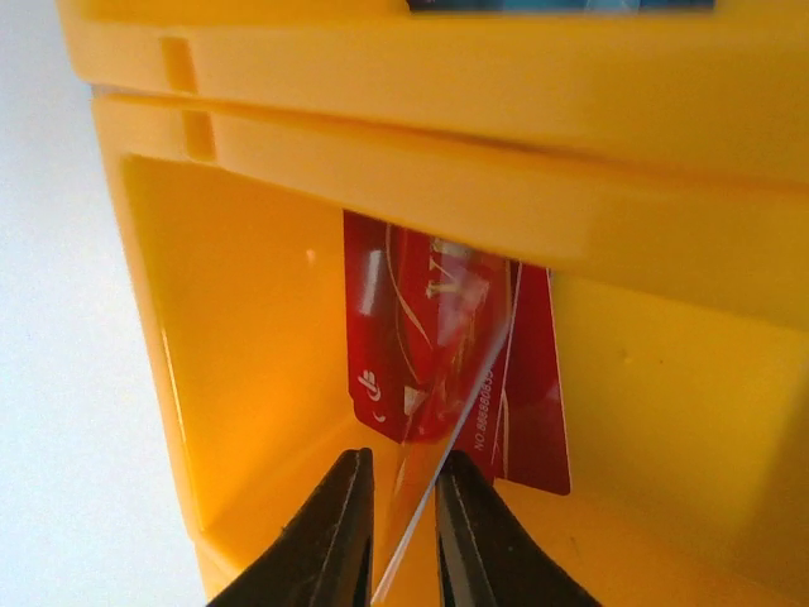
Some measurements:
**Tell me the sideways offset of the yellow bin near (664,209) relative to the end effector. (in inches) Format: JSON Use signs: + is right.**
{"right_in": 0.9}

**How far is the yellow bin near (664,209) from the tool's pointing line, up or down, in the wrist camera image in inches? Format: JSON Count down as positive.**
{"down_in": -2.4}

